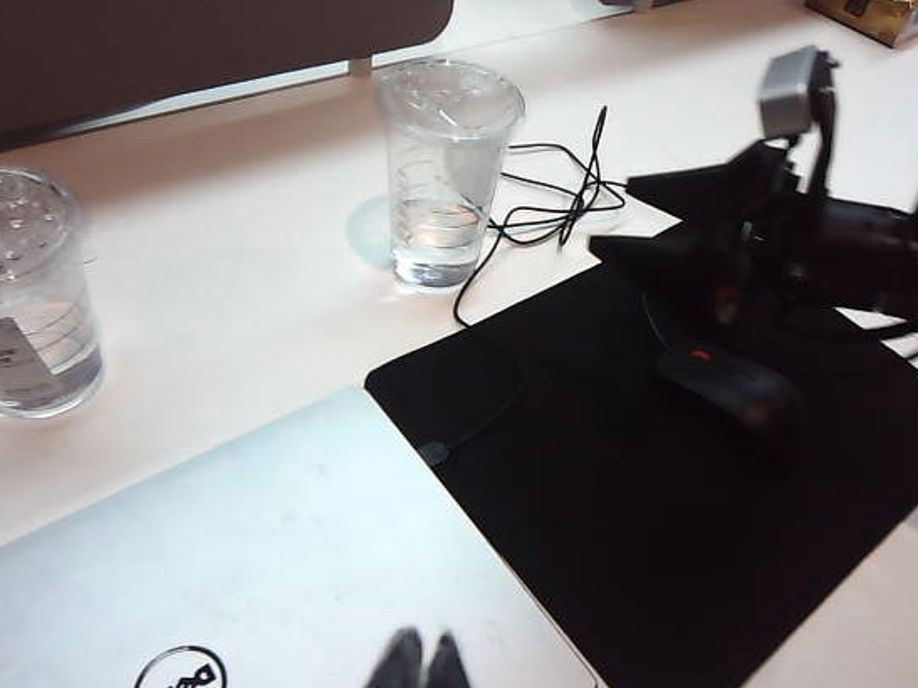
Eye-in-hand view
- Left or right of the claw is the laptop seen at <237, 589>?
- Left
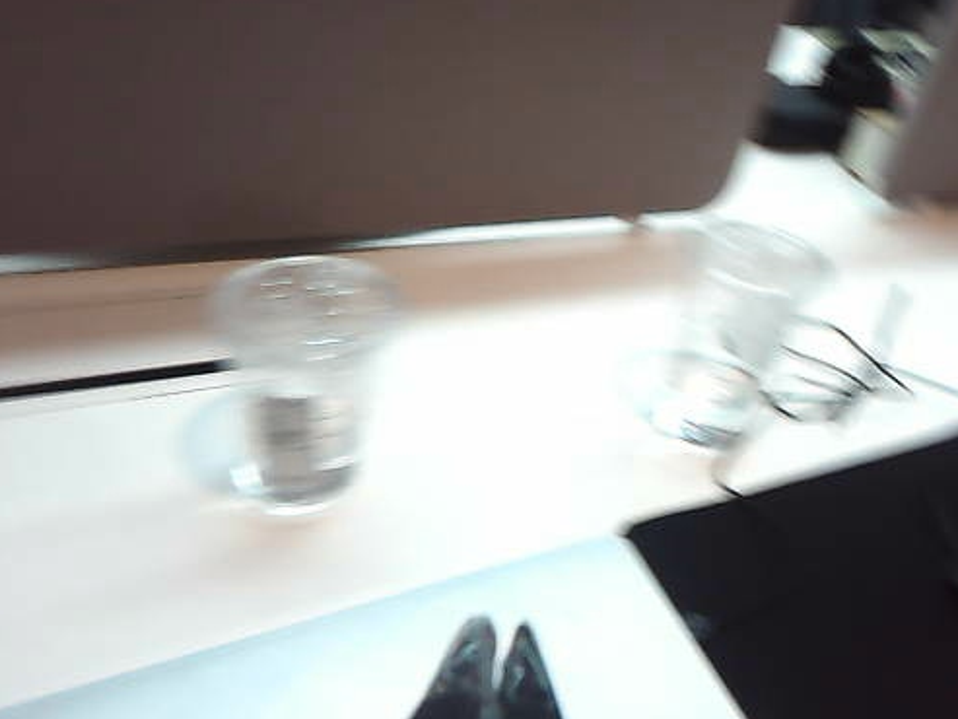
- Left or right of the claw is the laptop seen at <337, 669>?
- Left
